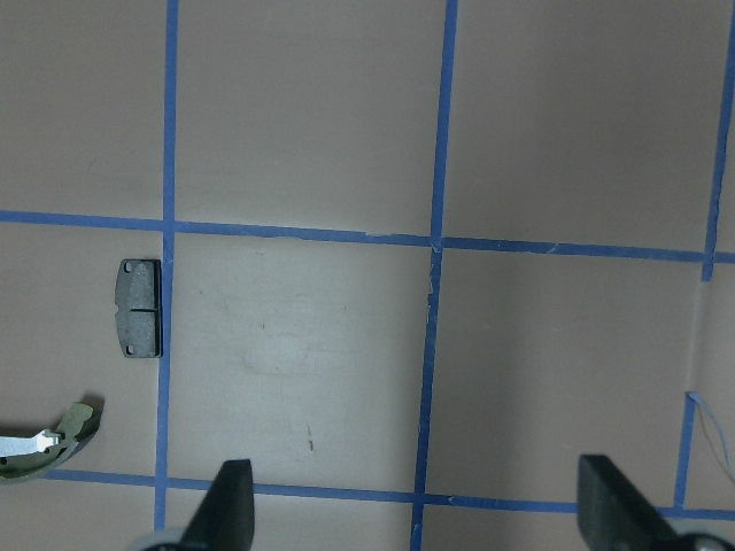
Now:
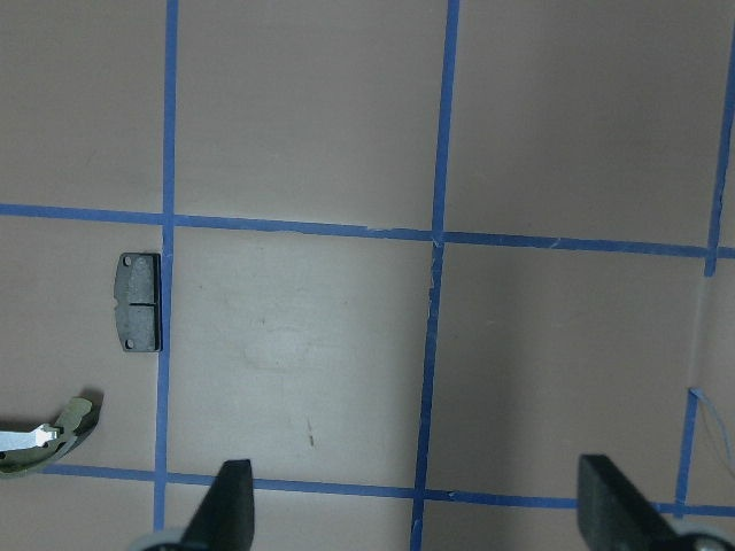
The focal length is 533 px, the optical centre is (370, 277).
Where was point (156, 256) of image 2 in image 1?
[157, 262]
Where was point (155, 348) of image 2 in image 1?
[156, 354]
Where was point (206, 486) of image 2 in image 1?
[206, 489]
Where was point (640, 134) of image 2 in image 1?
[637, 140]
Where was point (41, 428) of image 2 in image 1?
[43, 434]
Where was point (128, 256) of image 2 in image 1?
[128, 262]
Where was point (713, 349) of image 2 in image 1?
[711, 353]
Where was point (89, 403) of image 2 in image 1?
[90, 409]
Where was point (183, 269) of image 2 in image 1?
[183, 275]
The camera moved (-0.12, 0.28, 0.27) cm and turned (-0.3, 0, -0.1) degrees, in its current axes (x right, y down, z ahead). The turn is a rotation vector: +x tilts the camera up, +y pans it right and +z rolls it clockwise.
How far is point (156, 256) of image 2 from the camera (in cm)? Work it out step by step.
In image 1: (157, 262)
Lens distortion: small
Without the rotation = (157, 262) rotated by (0.3, 0, 0.1) degrees = (157, 259)
Parallax in y = 259 - 256 = 3 px, too small to triangulate
Depth ≈ 47.2 cm
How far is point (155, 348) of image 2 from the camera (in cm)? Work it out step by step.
In image 1: (156, 354)
Lens distortion: small
Without the rotation = (156, 354) rotated by (0.3, 0, 0.1) degrees = (156, 351)
Parallax in y = 351 - 348 = 3 px, too small to triangulate
Depth ≈ 47.4 cm
